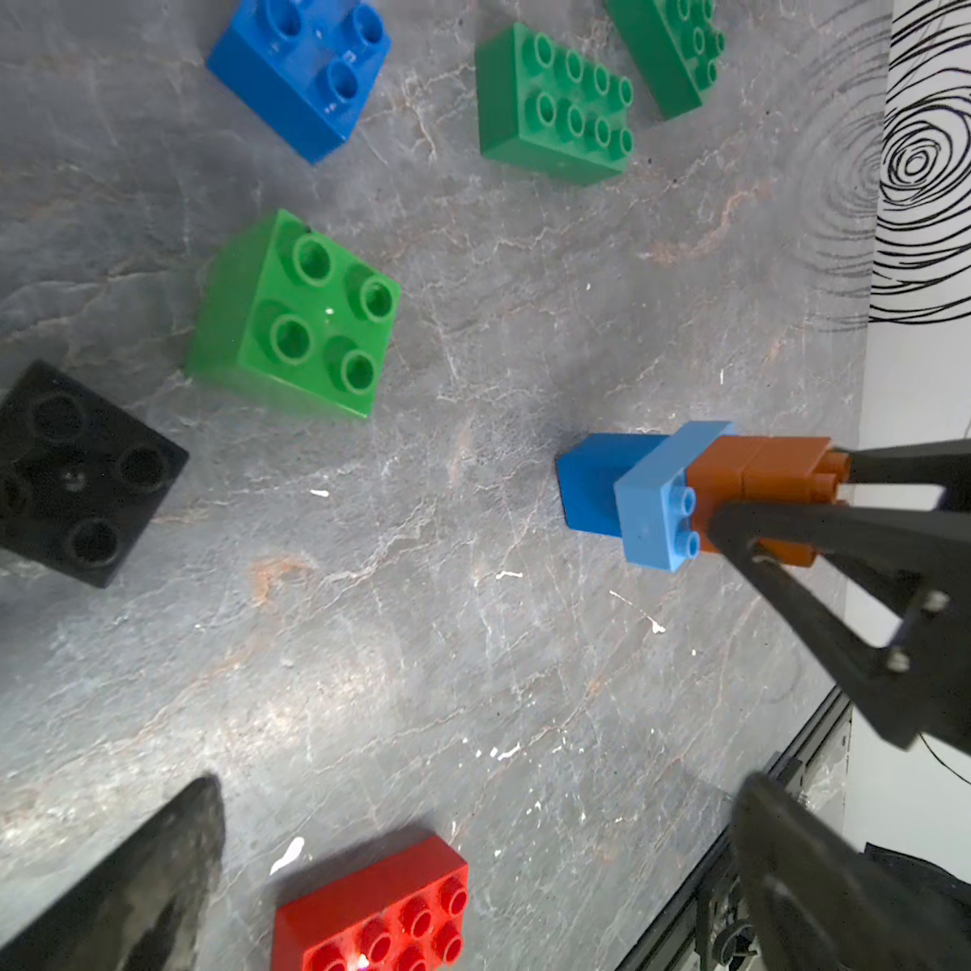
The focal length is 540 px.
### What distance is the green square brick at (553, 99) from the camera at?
18.7 cm.

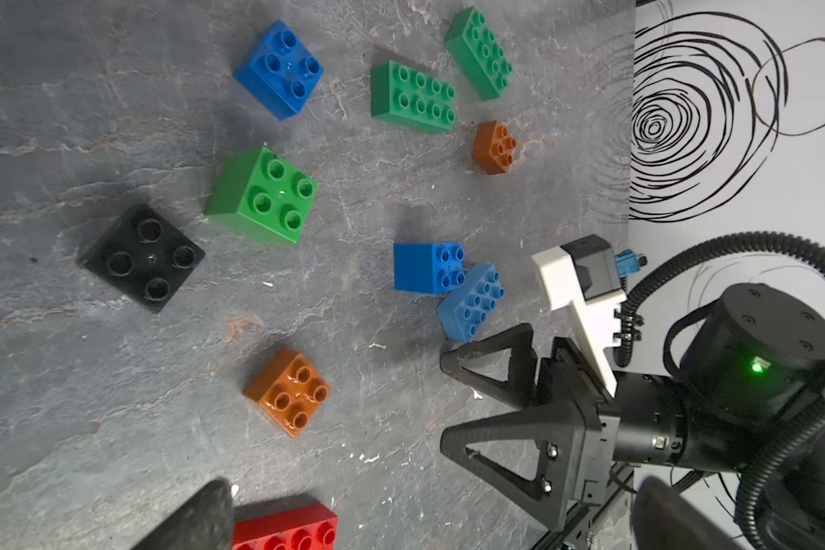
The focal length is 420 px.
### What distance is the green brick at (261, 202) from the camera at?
18.8 cm.

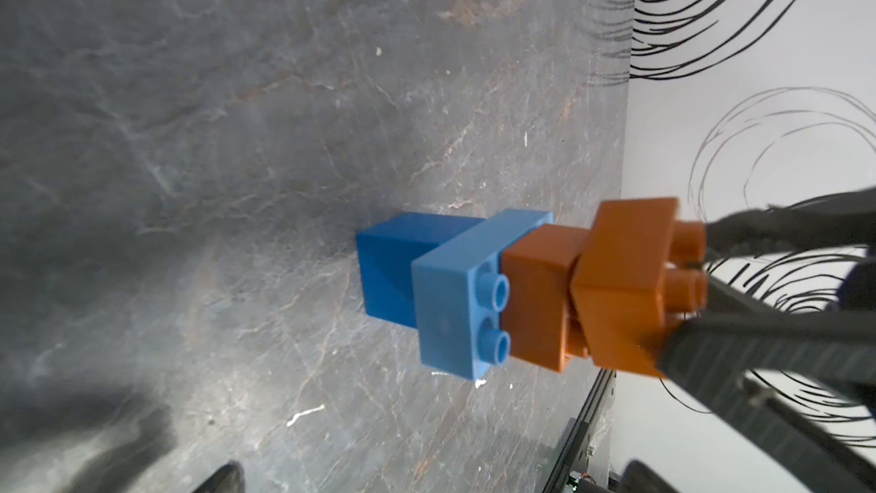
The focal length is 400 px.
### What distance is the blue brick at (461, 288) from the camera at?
10.4 cm.

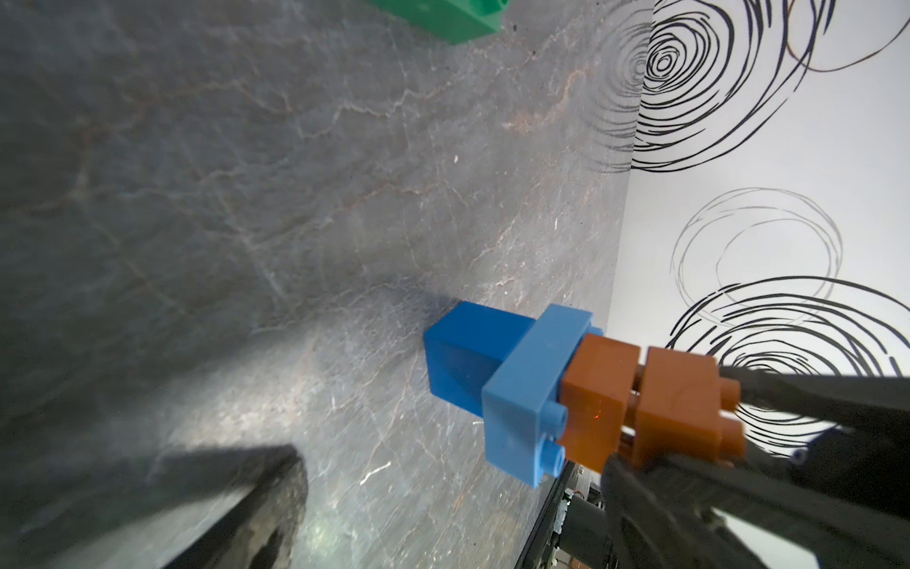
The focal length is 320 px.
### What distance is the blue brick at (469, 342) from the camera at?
12.8 cm.

